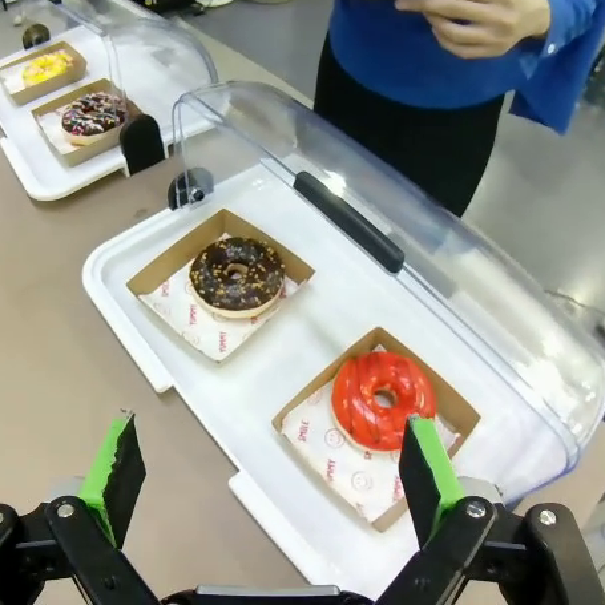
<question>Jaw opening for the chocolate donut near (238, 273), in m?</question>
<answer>~0.092 metres</answer>
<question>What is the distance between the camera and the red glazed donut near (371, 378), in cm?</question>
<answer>~40.3 centimetres</answer>
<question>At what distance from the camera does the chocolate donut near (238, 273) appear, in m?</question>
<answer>~0.478 metres</answer>
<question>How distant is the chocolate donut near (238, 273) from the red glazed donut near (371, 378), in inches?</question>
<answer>~6.6 inches</answer>
